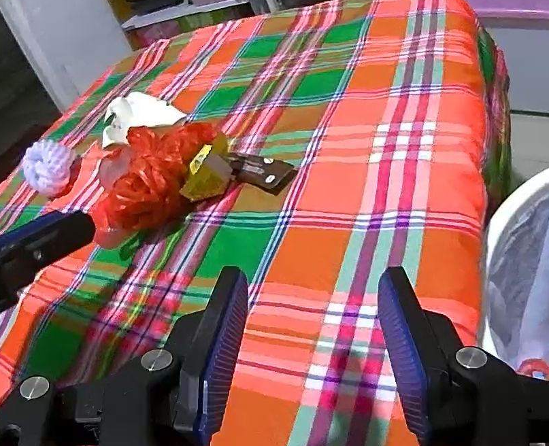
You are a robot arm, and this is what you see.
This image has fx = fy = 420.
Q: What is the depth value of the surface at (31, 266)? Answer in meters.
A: That's 0.175 meters.
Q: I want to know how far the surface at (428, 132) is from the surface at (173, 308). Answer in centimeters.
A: 20.5 centimeters
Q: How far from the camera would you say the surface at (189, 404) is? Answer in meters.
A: About 0.075 meters.
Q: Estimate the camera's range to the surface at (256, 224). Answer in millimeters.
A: Around 277 millimeters.
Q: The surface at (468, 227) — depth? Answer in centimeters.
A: Approximately 21.7 centimeters.
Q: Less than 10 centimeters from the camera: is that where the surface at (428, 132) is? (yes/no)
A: no
